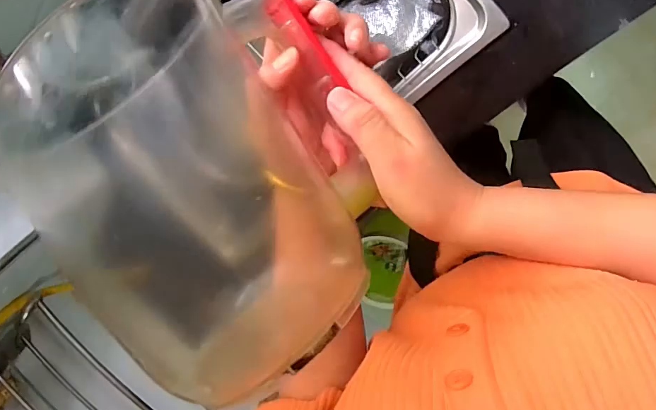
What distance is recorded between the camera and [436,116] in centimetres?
51.3

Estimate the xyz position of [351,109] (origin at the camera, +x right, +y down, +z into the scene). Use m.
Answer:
(0.012, -0.056, 0.253)

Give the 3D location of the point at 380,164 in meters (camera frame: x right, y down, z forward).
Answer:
(0.030, -0.023, 0.248)

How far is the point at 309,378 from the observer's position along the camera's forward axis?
347mm

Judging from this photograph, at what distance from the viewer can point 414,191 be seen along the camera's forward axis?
24.6 centimetres

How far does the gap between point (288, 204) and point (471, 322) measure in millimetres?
144

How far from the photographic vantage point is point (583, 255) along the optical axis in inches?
9.43

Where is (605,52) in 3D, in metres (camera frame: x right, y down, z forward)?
(0.769, -0.467, 1.015)

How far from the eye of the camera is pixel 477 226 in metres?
0.255

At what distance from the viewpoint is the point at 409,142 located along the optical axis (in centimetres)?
24.6

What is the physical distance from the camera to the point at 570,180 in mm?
363

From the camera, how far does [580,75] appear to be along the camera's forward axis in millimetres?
1079

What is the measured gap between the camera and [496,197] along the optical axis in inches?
10.00
